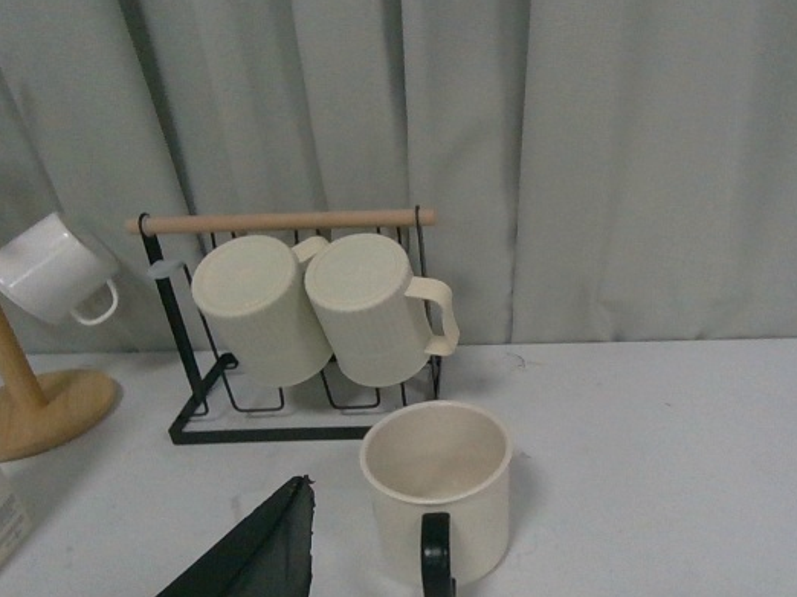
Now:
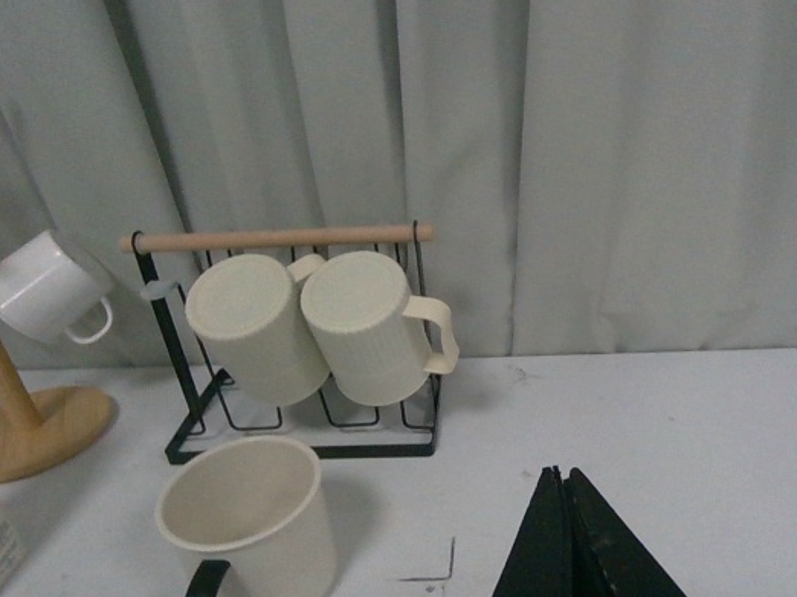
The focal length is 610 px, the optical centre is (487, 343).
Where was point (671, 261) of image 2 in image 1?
[668, 250]
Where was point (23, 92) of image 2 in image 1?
[34, 75]
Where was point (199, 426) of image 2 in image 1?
[202, 408]
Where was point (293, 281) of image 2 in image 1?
[298, 262]
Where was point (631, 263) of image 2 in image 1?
[629, 251]
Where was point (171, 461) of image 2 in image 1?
[175, 441]
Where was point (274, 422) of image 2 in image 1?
[276, 404]
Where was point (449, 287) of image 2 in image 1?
[450, 273]
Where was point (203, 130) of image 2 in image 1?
[210, 116]
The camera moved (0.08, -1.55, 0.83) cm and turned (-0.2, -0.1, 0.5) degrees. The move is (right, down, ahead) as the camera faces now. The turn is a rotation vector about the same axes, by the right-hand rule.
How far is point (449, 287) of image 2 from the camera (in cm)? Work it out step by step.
Match in image 1: (450, 273)
Lens distortion: small
Corrected for the turn = (450, 273) rotated by (0.2, 0.1, -0.5) degrees = (450, 271)
Shift in y = 271 - 287 = -16 px
Pixels from centre = 271 - 343 = -72 px
Depth = (focal length * move down - pixels from centre * move ahead) / shift = (610 * (-1.55) - (-72) * 0.83) / (-16) = (-945.5 - (-59.76)) / (-16) = -885.74 / (-16) = 55.4 cm
